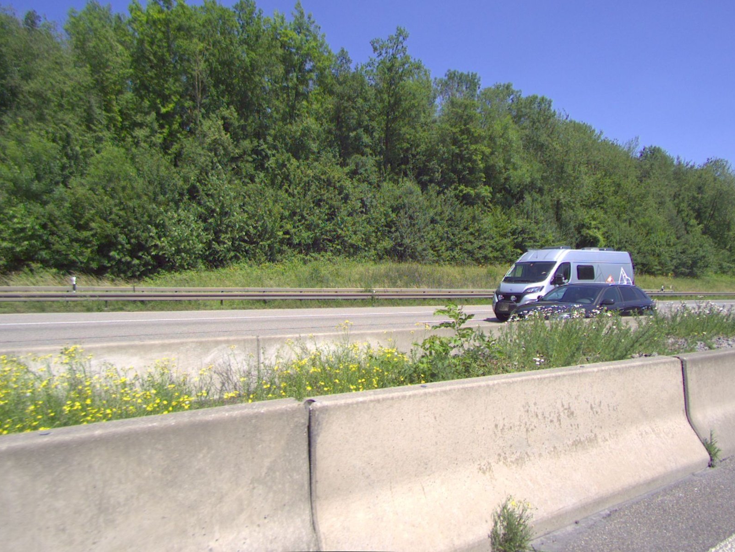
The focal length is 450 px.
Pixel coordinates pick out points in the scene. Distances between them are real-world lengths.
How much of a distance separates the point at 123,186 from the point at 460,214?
87.9 ft

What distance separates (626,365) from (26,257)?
26901 mm

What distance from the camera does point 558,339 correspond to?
4577 mm

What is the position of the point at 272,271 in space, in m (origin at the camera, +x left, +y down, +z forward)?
(5.41, -0.27, 25.26)

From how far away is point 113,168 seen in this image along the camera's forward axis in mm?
24273

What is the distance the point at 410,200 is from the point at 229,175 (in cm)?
1351

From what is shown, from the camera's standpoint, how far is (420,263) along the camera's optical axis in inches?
1298

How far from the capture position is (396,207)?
3534 centimetres

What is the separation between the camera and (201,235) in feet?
83.0

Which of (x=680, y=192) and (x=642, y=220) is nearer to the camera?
(x=642, y=220)

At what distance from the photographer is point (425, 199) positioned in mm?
36031

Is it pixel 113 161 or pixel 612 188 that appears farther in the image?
pixel 612 188

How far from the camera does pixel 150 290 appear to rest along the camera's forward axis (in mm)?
18292

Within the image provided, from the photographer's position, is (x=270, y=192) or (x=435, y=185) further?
(x=435, y=185)

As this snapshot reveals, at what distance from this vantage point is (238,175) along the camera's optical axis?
31.6m

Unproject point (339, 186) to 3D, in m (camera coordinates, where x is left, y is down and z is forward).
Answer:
(2.16, -6.42, 34.00)

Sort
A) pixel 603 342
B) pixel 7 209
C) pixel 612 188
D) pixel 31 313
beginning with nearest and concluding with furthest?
pixel 603 342, pixel 31 313, pixel 7 209, pixel 612 188

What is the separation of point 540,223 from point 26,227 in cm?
4136

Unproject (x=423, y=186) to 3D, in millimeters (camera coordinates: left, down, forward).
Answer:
(-5185, -8017, 42767)

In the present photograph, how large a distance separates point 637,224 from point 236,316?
194ft

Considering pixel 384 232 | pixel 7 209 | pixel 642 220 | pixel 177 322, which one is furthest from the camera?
pixel 642 220

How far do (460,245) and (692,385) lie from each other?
34874 mm

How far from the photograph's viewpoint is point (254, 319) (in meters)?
13.5
